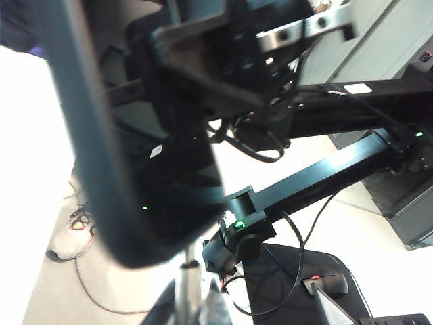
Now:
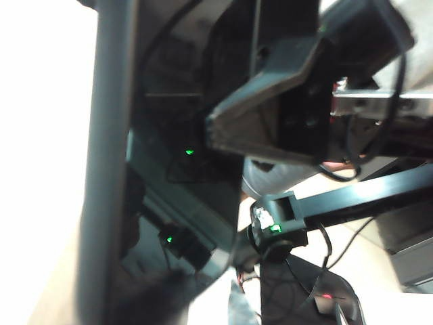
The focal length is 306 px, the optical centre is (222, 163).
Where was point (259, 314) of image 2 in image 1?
[248, 312]
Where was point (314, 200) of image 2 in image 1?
[272, 190]
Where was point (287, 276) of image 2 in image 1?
[273, 267]
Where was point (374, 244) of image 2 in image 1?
[371, 212]
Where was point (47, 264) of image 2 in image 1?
[18, 315]
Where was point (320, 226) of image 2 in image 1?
[283, 214]
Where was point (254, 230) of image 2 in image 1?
[221, 231]
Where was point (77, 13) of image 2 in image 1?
[13, 59]
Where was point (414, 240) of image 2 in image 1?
[408, 199]
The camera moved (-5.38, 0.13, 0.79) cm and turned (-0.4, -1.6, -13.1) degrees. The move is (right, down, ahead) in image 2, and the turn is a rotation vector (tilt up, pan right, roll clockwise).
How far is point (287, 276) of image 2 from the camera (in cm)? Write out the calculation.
Same point in image 1: (273, 267)
Lens distortion: small
Without the rotation = (273, 267) rotated by (0.4, 1.6, 13.1) degrees = (257, 275)
Shift in x = 257 - 287 = -30 px
Pixels from centre = 257 - 222 = 35 px
Depth = (focal length · move right - pixels from centre · move ahead) / shift = (306 · (-5.38) - 35 · 0.79) / (-30) = (-1646.28 - 27.65) / (-30) = -1673.93 / (-30) = 55.8 cm
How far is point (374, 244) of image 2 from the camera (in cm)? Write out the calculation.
Same point in image 1: (371, 212)
Lens distortion: small
Without the rotation = (371, 212) rotated by (0.4, 1.6, 13.1) degrees = (366, 244)
Shift in x = 366 - 374 = -8 px, too small to triangulate
Depth ≈ 247.5 cm
